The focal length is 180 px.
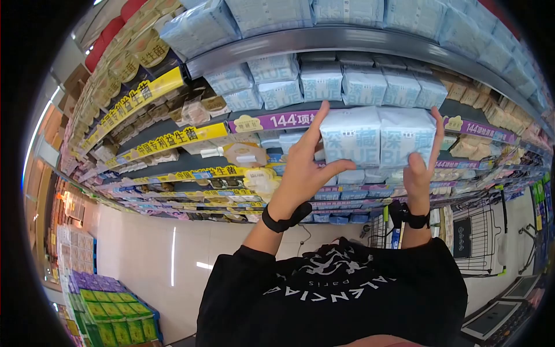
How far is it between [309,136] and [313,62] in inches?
9.60

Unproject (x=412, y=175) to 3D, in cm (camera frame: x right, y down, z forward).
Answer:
(18.1, -1.4, 23.2)

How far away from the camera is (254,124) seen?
412mm

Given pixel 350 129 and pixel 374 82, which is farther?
pixel 374 82

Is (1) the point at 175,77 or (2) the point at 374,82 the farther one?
(2) the point at 374,82

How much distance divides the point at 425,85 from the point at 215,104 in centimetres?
51.5

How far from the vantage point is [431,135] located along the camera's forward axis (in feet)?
0.583

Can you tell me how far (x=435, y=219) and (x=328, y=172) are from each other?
1115 millimetres

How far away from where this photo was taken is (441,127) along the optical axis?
198mm

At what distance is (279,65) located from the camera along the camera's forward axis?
0.277m

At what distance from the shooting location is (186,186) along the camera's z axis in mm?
1010

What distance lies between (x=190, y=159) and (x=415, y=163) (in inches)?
35.22

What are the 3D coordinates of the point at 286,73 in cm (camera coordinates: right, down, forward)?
(-1.8, -21.3, 29.8)

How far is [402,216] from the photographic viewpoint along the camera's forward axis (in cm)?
34.3

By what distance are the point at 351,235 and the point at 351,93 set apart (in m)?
1.538

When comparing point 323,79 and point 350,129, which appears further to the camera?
point 323,79

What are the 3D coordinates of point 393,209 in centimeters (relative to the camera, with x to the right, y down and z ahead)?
(21.2, 5.5, 34.5)

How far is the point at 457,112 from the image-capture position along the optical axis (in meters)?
0.369

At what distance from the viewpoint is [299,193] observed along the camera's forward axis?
0.289 meters

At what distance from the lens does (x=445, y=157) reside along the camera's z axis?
0.556 meters

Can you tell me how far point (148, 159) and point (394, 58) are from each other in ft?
3.736
